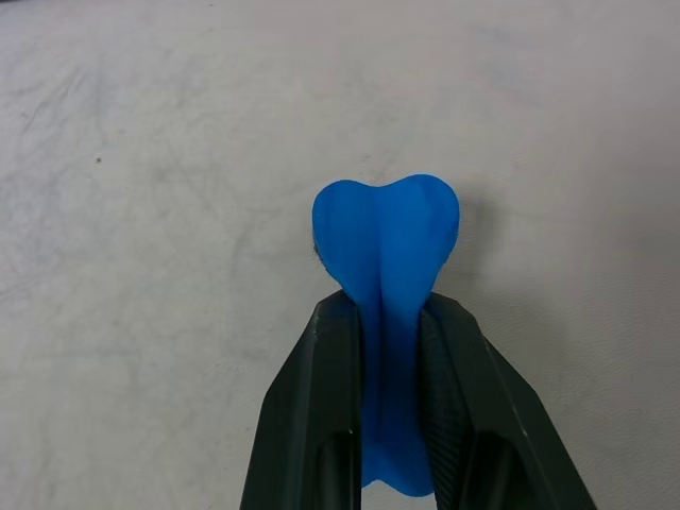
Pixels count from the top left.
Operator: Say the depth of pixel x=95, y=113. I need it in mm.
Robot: Around 143 millimetres.
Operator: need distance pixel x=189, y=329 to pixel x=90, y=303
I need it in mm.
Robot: Around 31 millimetres.
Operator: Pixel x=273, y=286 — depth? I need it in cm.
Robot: Around 12.0 centimetres.
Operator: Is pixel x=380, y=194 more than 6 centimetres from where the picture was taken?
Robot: Yes.
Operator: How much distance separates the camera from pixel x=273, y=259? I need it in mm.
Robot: Around 122 millimetres.
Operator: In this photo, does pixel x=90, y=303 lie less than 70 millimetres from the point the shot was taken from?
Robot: No.
